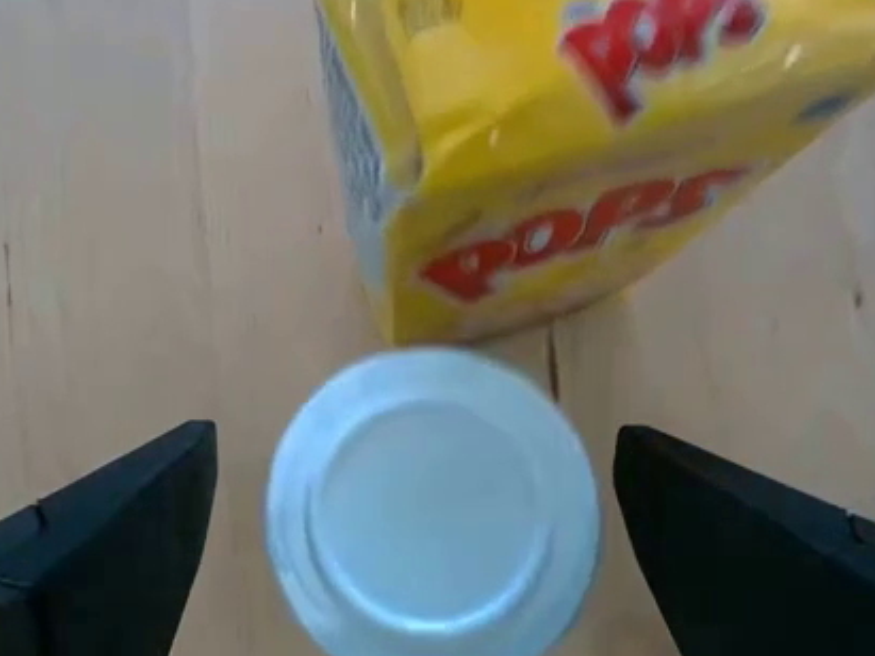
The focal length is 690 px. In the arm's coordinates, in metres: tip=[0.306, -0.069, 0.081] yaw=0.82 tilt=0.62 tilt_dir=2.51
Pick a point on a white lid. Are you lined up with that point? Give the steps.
White lid: at (435, 497)
Where the gripper would land, going straight down: (412, 453)
Error right in the image ≈ 0.003 m
Error up in the image ≈ -0.008 m
Image right, in the arm's axes = (cos(yaw), sin(yaw)) = (cos(0.82), sin(0.82)) = (0.682, 0.731)
Image up, in the arm's axes = (-sin(yaw), cos(yaw)) = (-0.731, 0.682)
Move = error right * image right + error up * image up = 0.003 * (0.682, 0.731) + (-0.008) * (-0.731, 0.682) = (0.008, -0.003) m
New position = tip + move = (0.306, -0.069) + (0.008, -0.003) = (0.314, -0.072) m
Distance to move = sqrt(0.008^2 + (-0.003)^2) = 0.009 m
Lined up (within 0.02 m)? 0.009 < 0.02, so yes
